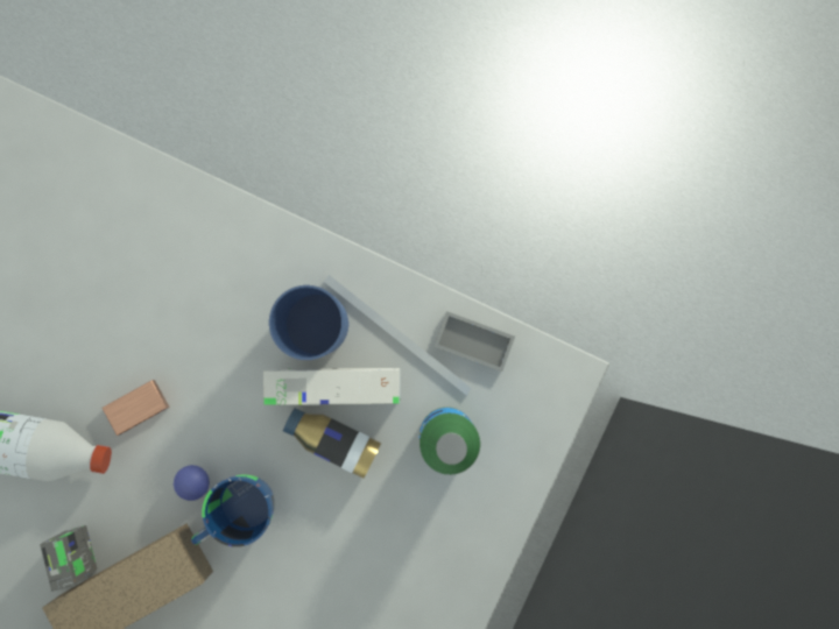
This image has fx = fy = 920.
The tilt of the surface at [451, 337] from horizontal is 0°.
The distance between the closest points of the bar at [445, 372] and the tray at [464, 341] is 1.0 centimeters.
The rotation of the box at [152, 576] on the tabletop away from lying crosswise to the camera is 29°.
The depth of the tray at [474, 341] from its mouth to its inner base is 0.9 centimeters.
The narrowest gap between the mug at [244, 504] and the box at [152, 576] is 0.7 centimeters.
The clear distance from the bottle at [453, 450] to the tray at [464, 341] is 5.8 centimeters.
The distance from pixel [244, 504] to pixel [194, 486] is 6.6 centimeters.
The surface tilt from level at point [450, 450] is 0°.
